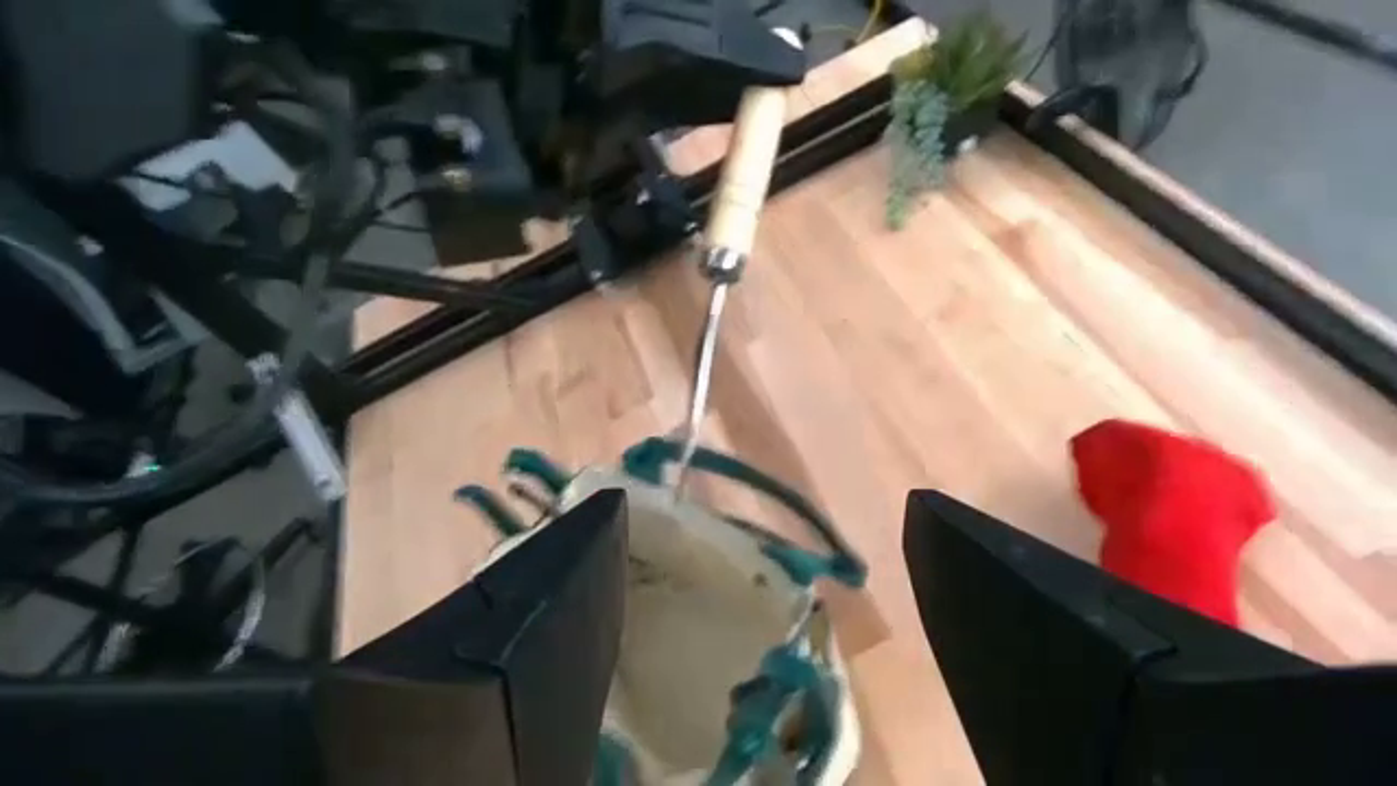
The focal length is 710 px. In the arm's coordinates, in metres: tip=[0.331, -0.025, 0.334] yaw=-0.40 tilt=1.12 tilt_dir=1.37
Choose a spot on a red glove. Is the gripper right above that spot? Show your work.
Red glove: at (1175, 498)
Going straight down, the gripper lands: below the image
Error right in the image ≈ 0.130 m
Error up in the image ≈ 0.139 m
Image right, in the arm's axes = (cos(yaw), sin(yaw)) = (cos(-0.40), sin(-0.40)) = (0.921, -0.389)
Image up, in the arm's axes = (-sin(yaw), cos(yaw)) = (0.389, 0.921)
Move = error right · image right + error up · image up = 0.130 · (0.921, -0.389) + 0.139 · (0.389, 0.921) = (0.174, 0.077) m
Goal = tip + move = (0.331, -0.025) + (0.174, 0.077) = (0.505, 0.052) m
Distance to move = √(0.174² + 0.077²) = 0.190 m
Lined up (within 0.02 m)? 0.190 ≥ 0.02, so no
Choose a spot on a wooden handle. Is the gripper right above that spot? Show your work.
Wooden handle: at (758, 123)
Going straight down, the gripper lands: below the image
Error right in the image ≈ -0.006 m
Error up in the image ≈ 0.177 m
Image right, in the arm's axes = (cos(yaw), sin(yaw)) = (cos(-0.40), sin(-0.40)) = (0.921, -0.389)
Image up, in the arm's axes = (-sin(yaw), cos(yaw)) = (0.389, 0.921)
Move = error right · image right + error up · image up = -0.006 · (0.921, -0.389) + 0.177 · (0.389, 0.921) = (0.063, 0.165) m
Goal = tip + move = (0.331, -0.025) + (0.063, 0.165) = (0.394, 0.140) m
Distance to move = √(0.063² + 0.165²) = 0.177 m
Lined up (within 0.02 m)? 0.177 ≥ 0.02, so no
